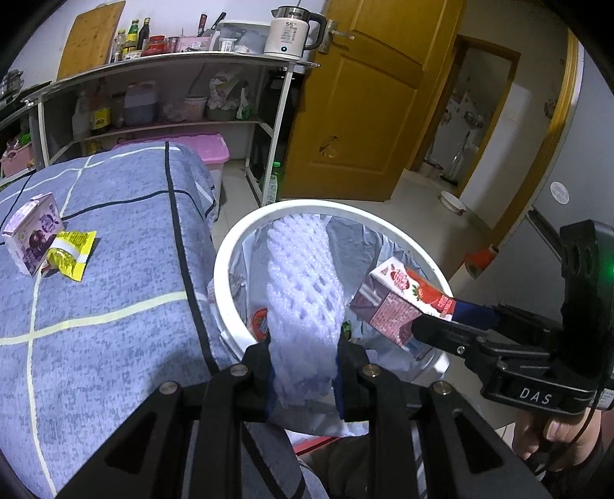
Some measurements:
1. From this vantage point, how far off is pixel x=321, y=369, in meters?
The depth is 0.076 m.
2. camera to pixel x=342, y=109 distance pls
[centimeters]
Around 96.3 cm.
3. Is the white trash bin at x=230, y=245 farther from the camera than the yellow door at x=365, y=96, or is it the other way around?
I'd go with the yellow door.
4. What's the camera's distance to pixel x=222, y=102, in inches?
Looks like 33.7 in.
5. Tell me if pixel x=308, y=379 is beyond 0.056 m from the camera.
yes
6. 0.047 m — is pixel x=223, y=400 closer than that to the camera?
no
